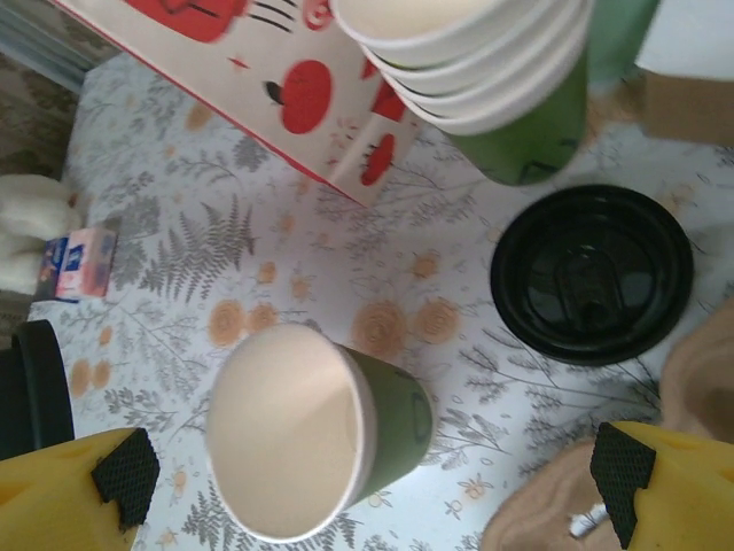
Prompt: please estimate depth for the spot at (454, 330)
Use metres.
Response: 0.276 metres.

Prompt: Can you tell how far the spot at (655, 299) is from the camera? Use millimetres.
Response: 203 millimetres.

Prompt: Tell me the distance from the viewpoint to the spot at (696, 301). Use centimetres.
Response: 21.7 centimetres.

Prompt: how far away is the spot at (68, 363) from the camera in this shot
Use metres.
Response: 0.486 metres.

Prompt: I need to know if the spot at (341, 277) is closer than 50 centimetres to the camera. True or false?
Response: True.

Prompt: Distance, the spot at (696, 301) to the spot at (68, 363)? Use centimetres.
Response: 56.6 centimetres.

